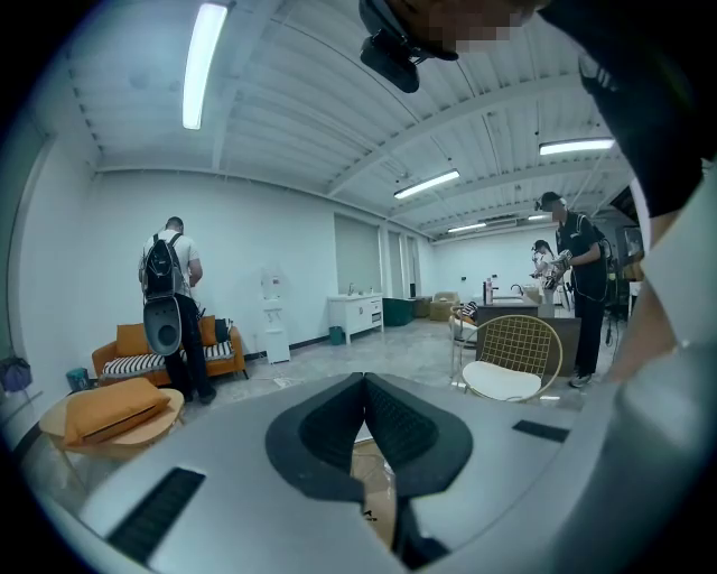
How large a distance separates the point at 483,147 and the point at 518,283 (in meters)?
4.403

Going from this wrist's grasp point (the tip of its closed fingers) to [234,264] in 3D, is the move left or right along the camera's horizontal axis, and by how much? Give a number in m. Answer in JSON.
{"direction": "left", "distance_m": 1.737}

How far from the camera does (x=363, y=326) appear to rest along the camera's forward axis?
2.990 m

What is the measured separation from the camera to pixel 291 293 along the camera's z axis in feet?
8.419

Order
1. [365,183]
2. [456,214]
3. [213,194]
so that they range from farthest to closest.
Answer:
1. [456,214]
2. [365,183]
3. [213,194]

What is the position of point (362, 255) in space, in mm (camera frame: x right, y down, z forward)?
(14, -733, 3737)

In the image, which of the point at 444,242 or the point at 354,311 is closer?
the point at 354,311

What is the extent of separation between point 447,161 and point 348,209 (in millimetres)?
2118

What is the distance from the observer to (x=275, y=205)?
2378mm

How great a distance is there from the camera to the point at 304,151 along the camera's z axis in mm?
1920

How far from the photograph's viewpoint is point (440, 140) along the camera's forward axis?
1.767m

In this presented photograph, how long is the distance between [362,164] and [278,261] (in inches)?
73.89

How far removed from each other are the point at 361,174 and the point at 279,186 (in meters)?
1.363

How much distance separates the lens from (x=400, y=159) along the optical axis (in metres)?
2.251

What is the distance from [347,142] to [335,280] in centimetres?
224.1

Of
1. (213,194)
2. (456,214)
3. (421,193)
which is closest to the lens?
(213,194)

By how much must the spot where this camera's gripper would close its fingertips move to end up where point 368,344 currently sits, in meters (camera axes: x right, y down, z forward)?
(0.092, 0.863, 2.542)

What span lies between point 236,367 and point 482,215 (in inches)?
234.89

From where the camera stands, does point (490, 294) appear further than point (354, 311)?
No

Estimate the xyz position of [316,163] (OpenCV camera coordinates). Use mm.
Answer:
(-687, -1895, 2195)

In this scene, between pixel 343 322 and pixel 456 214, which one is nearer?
pixel 343 322

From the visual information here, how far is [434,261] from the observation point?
5.504 meters

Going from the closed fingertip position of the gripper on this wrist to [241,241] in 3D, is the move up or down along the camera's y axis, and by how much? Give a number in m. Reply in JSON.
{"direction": "up", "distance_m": 0.703}

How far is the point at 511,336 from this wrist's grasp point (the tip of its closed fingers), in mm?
1216

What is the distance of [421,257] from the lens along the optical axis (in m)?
5.021

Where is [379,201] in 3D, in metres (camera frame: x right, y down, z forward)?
(0.397, -1.977, 3.616)

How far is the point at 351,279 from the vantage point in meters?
3.483
